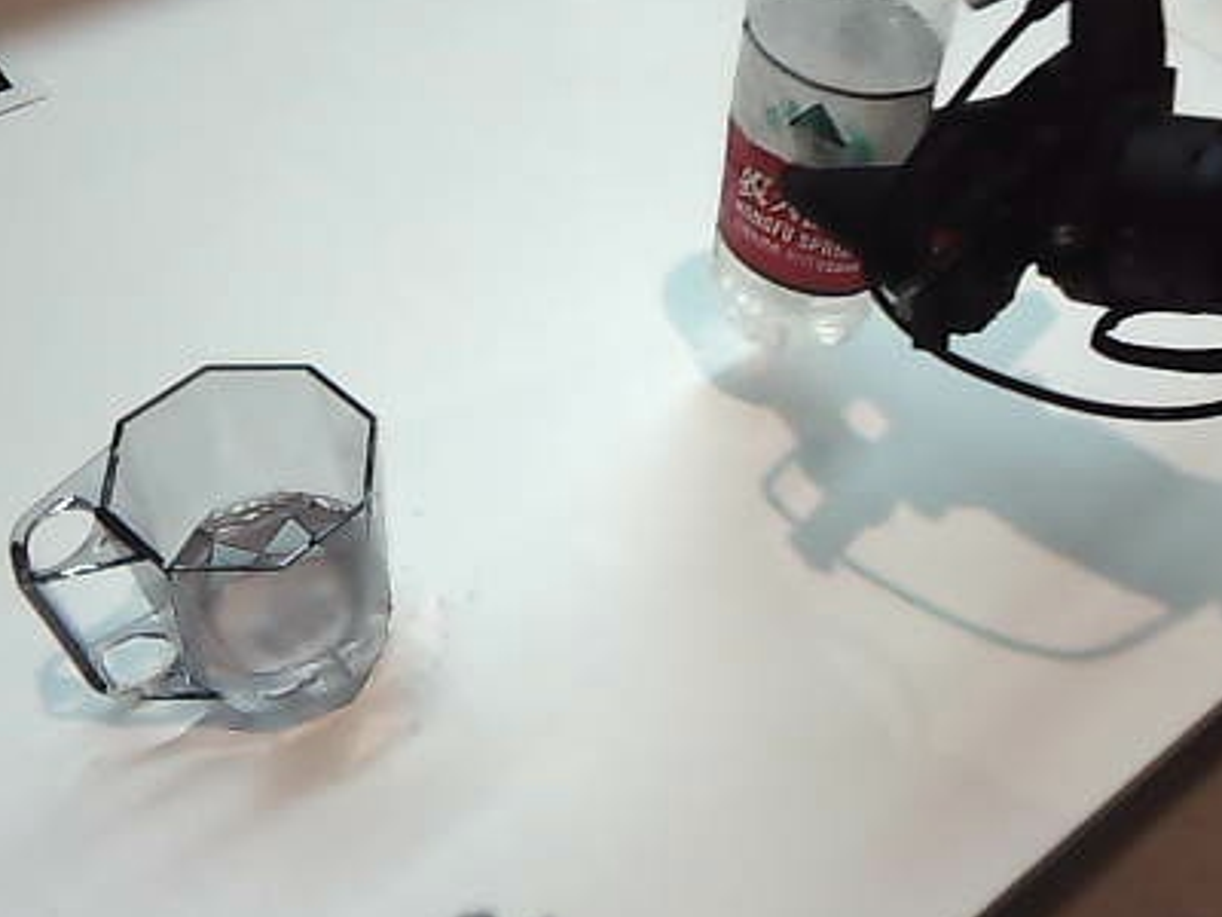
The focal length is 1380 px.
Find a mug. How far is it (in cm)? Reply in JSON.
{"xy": [276, 615], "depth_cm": 41.1}
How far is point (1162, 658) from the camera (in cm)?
49.9
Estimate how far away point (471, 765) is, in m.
0.46
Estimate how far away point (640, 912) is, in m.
0.43
